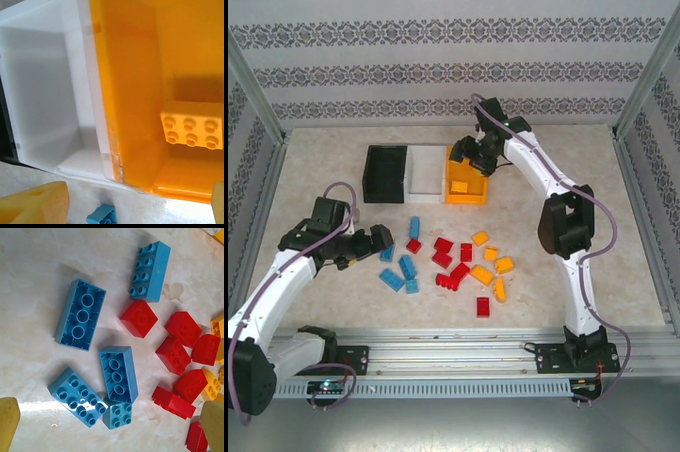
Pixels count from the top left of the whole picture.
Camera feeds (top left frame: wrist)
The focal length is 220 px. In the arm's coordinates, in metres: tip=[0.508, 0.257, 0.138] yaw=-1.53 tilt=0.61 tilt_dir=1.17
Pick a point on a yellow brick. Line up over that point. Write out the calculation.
Yellow brick: pixel (193, 124)
Going straight down, the gripper lands at: (201, 135)
Error right in the image ≈ -0.006 m
Error up in the image ≈ 0.007 m
Image right, in the arm's axes = (cos(yaw), sin(yaw)) = (cos(-1.53), sin(-1.53)) = (0.041, -0.999)
Image up, in the arm's axes = (-sin(yaw), cos(yaw)) = (0.999, 0.041)
Move = error right * image right + error up * image up = -0.006 * (0.041, -0.999) + 0.007 * (0.999, 0.041) = (0.007, 0.006) m
Target = tip + move = (0.508, 0.257) + (0.007, 0.006) = (0.515, 0.263) m
Length of the move = sqrt(0.007^2 + 0.006^2) = 0.009 m
Lined up before moving (within 0.02 m)? 0.009 < 0.02, so yes
